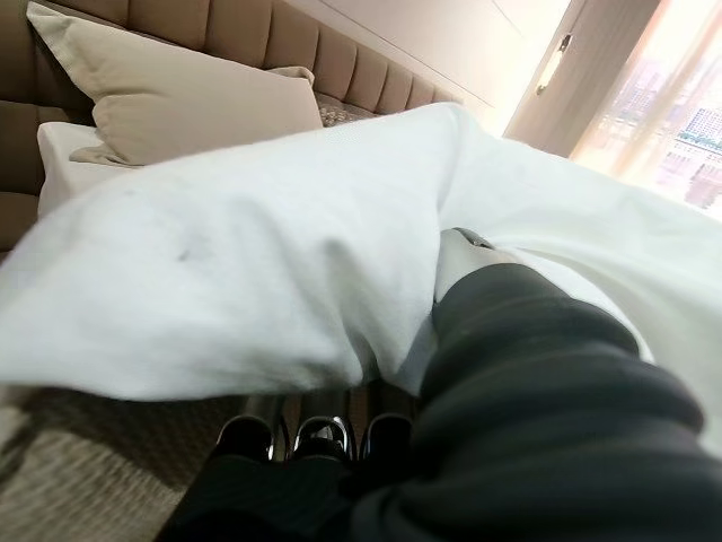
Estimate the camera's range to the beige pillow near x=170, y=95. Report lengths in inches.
27.6
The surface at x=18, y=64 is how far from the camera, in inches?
26.8
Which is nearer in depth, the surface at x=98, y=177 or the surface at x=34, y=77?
surface at x=98, y=177
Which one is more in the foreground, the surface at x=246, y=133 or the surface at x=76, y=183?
surface at x=76, y=183
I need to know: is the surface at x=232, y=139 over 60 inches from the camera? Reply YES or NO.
NO
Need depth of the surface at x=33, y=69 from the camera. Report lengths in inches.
27.5
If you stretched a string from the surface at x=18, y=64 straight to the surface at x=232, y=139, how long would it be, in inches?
16.8
